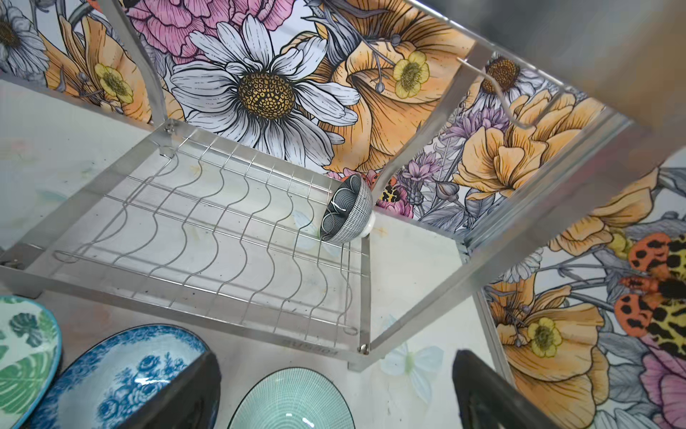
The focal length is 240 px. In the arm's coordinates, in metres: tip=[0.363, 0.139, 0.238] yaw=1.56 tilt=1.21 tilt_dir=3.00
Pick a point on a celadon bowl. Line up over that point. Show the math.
Celadon bowl: pixel (293, 401)
Spot straight below the gripper: (268, 417)
Gap right in the picture ≈ 0.022 m
Gap up in the picture ≈ 0.012 m
Picture right, in the arm's axes = (cos(yaw), sin(yaw)) = (cos(1.56), sin(1.56)) = (0.011, 1.000)
Picture up, in the arm's axes = (-sin(yaw), cos(yaw)) = (-1.000, 0.011)
Move = gap right × picture right + gap up × picture up = 0.022 × (0.011, 1.000) + 0.012 × (-1.000, 0.011) = (-0.012, 0.022) m
Target = tip + move = (0.363, 0.139) + (-0.012, 0.022) = (0.351, 0.161) m
Length of the move = √((-0.012)² + 0.022²) = 0.025 m
Lined up to begin with (within 0.02 m)? 0.025 ≥ 0.02, so no
